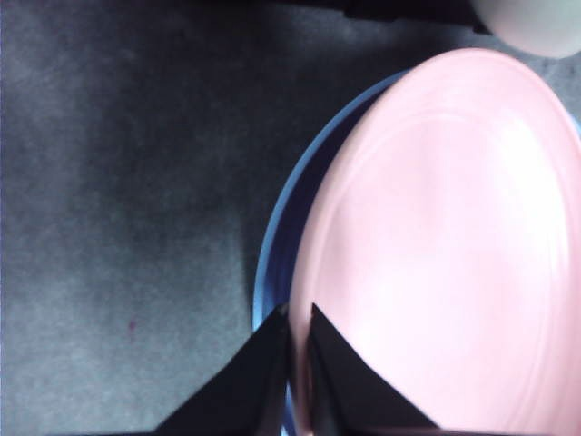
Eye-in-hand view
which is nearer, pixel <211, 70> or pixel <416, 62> Pixel <211, 70>
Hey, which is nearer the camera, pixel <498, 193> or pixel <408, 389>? Pixel <408, 389>
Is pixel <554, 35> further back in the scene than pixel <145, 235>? No
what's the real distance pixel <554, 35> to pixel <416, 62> About 8.6 cm
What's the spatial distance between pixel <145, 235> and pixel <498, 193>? About 16.7 cm
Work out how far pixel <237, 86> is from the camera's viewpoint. About 16.6 cm
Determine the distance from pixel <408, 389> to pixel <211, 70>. About 15.5 cm
